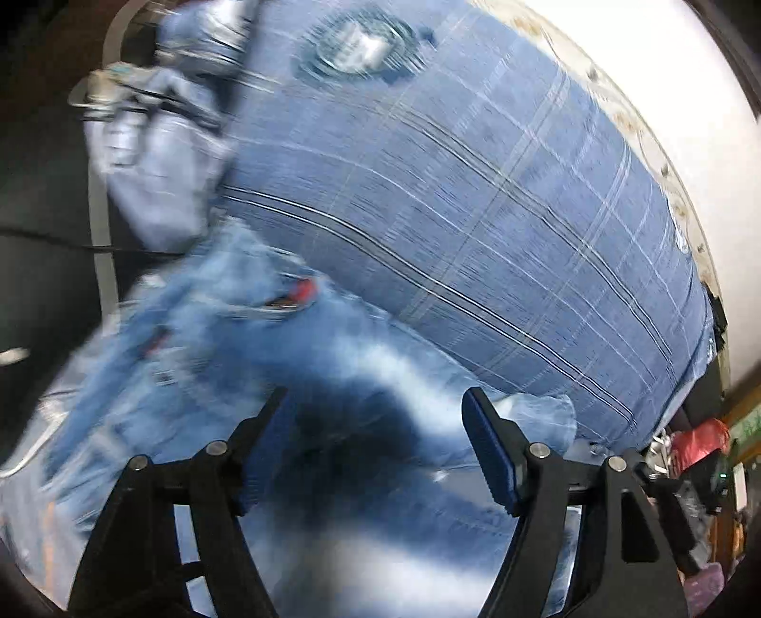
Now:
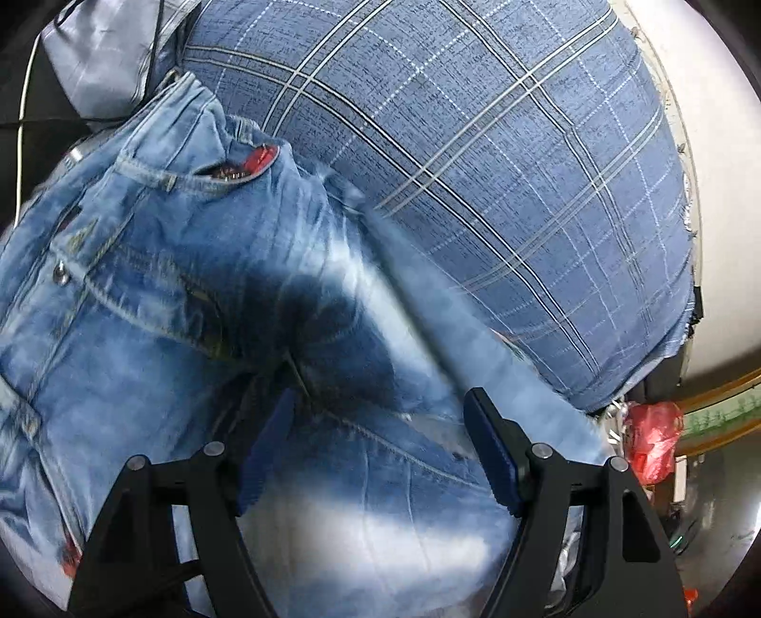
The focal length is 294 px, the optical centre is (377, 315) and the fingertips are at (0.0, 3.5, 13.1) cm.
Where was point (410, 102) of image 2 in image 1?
[411, 226]
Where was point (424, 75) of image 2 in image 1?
[418, 200]
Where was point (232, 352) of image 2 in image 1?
[301, 435]
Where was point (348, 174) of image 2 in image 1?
[372, 291]
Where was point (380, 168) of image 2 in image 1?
[397, 284]
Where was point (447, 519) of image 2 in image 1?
[481, 565]
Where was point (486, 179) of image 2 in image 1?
[485, 277]
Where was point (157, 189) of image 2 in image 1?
[234, 318]
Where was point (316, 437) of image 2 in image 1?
[364, 497]
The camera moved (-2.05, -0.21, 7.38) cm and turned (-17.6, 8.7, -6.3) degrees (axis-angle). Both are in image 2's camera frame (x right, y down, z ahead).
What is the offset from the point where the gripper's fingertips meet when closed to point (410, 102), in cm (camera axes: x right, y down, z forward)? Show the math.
Match in image 1: (411, 226)
Lens distortion: too large to triangulate
Estimated depth ≈ 22.0 cm
Right of the camera ≈ 3.1 cm
Down from the camera ≈ -19.9 cm
Offset = (right, down, depth) − fingertips = (3.1, -19.9, 22.0) − (0.0, 3.5, 13.1) = (3.1, -23.4, 8.9) cm
Would the fingertips close on that exact spot? no
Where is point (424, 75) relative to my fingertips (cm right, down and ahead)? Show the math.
Match in image 1: (418, 200)
Lens distortion: too large to triangulate
Estimated depth ≈ 19.7 cm
Right of the camera ≈ 4.2 cm
Down from the camera ≈ -21.8 cm
Offset = (right, down, depth) − fingertips = (4.2, -21.8, 19.7) − (0.0, 3.5, 13.1) = (4.2, -25.3, 6.6) cm
Would the fingertips close on that exact spot? no
